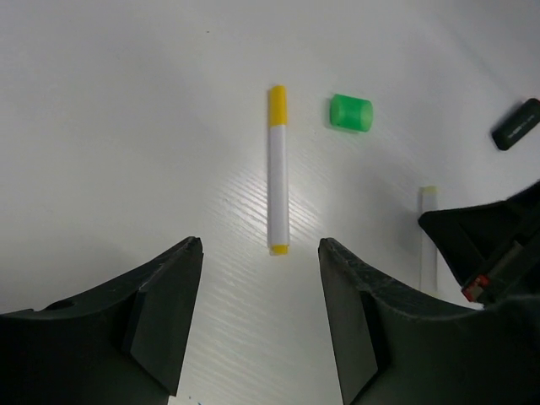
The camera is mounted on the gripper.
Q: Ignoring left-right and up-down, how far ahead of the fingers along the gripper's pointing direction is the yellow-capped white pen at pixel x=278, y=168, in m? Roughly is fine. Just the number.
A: 0.09
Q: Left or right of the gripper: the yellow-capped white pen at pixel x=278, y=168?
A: right
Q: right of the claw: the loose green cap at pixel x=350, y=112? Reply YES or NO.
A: YES.
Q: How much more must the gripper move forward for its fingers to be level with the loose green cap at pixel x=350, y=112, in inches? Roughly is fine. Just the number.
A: 5
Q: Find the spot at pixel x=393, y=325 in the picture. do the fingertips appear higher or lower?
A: Higher.
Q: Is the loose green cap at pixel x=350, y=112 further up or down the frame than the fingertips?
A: Up.
